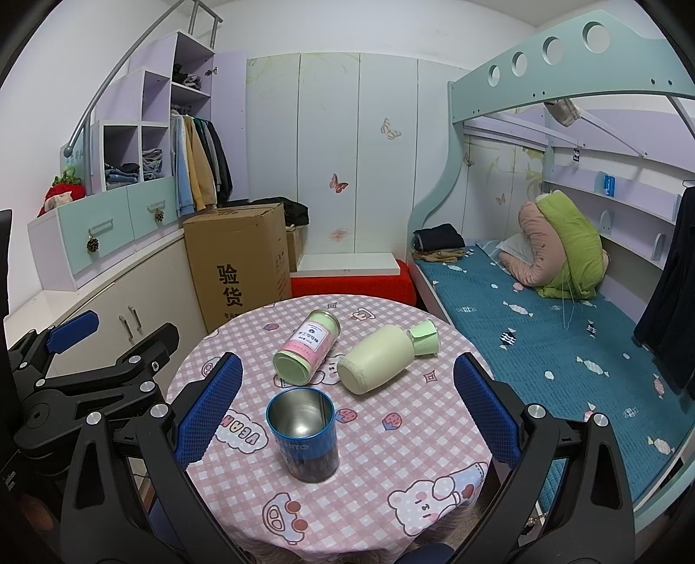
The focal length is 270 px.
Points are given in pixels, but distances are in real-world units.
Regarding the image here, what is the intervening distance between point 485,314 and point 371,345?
0.933 m

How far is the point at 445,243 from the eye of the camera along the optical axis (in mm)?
1654

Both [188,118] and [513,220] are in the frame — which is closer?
[188,118]

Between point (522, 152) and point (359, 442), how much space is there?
2.256 m

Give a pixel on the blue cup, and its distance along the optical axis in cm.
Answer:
(303, 434), 23.1 cm

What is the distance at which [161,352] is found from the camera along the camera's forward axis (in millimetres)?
115

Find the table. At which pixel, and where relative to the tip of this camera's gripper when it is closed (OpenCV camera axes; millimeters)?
[434, 456], offset (112, 194, 153)

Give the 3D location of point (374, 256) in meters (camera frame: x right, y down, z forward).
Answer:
(0.190, -0.172, 1.908)

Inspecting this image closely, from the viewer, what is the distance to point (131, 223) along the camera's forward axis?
33.90 inches

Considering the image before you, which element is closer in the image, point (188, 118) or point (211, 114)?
point (188, 118)

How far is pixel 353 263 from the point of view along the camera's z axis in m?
1.796

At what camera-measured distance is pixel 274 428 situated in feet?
0.712

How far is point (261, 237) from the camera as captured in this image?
114.2cm

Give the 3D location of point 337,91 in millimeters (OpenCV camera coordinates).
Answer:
(-71, -1287, 1482)

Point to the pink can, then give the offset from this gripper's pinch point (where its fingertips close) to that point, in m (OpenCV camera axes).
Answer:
(306,349), offset (-0.066, 0.071, 0.276)

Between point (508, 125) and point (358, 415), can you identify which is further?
point (508, 125)

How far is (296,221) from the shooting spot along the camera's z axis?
65.22 inches

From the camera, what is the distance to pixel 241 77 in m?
1.340

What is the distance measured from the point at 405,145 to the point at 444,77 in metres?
0.651

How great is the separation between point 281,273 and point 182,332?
2.017ft
